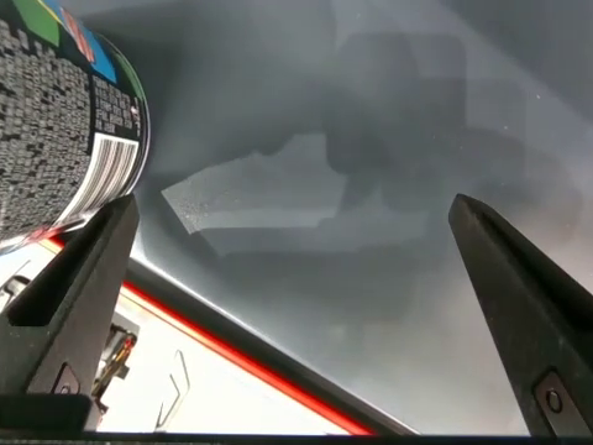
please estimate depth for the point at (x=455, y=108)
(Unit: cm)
16 cm
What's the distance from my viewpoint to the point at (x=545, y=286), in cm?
9 cm
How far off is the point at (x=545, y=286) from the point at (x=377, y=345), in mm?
77 mm
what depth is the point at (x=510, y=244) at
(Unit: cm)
11 cm
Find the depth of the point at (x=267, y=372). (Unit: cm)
15 cm
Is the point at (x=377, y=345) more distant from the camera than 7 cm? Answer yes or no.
yes
